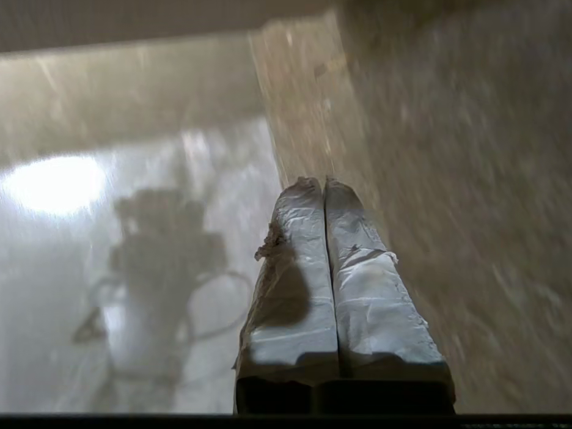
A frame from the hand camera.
Q1. the depth at the point at (476,167), in centimeters?
A1. 27.0 cm.

Q2. Identify the one closer to the camera: the point at (415,99) or the point at (121,274).
A2. The point at (415,99).

Q3. Is it the point at (79,266) or the point at (496,56) that's closer to the camera?
A3. The point at (496,56).

Q4. depth of the point at (170,144)
[centimeters]
A4. 49.6 cm.

Q5. How far from the camera would you say the point at (87,392) is, in centimeters?
A5. 46.7 cm.

Q6. Quick check: how far is the point at (121,274) from the point at (476,167), in centimeters?
A6. 40.3 cm.

